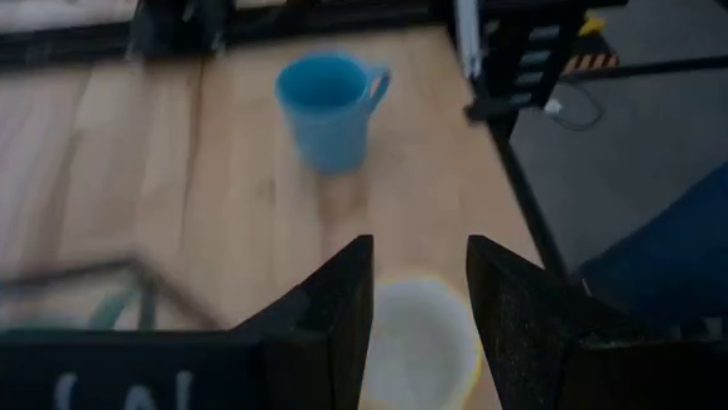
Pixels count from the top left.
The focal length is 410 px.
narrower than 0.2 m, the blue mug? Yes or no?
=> Yes
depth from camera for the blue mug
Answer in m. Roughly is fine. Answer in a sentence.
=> I'd say 0.41 m.
